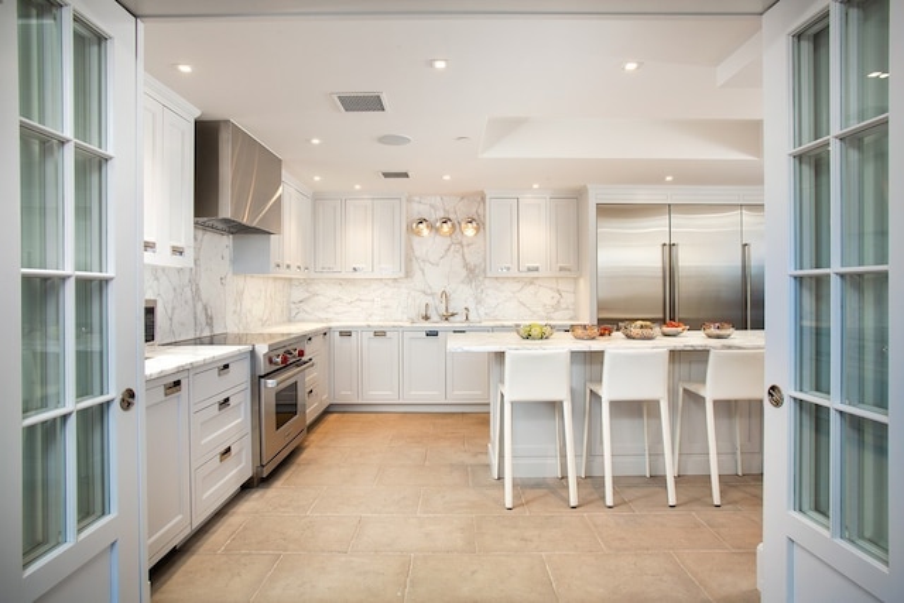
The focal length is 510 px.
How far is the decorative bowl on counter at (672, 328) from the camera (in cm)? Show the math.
Endpoints: (660, 328), (688, 328)
Actual size ≈ 18.6 cm
Size in pixels = 688 − 660 = 28 px
Distance = focal length × actual size / size in pixels = 510 × 18.6 / 28 = 338.8 cm
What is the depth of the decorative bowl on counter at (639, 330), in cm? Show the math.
Endpoints: (620, 330), (658, 330)
Actual size ≈ 24.6 cm
Size in pixels = 658 − 620 = 38 px
Distance = focal length × actual size / size in pixels = 510 × 24.6 / 38 = 330.2 cm
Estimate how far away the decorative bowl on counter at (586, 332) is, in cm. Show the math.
Endpoints: (569, 331), (599, 332)
Actual size ≈ 19.2 cm
Size in pixels = √((599 − 569)² + (332 − 331)²) = 30 px
Distance = focal length × actual size / size in pixels = 510 × 19.2 / 30 = 326.4 cm
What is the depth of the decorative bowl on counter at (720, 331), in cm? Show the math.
Endpoints: (702, 330), (734, 330)
Actual size ≈ 20.6 cm
Size in pixels = 734 − 702 = 32 px
Distance = focal length × actual size / size in pixels = 510 × 20.6 / 32 = 328.3 cm
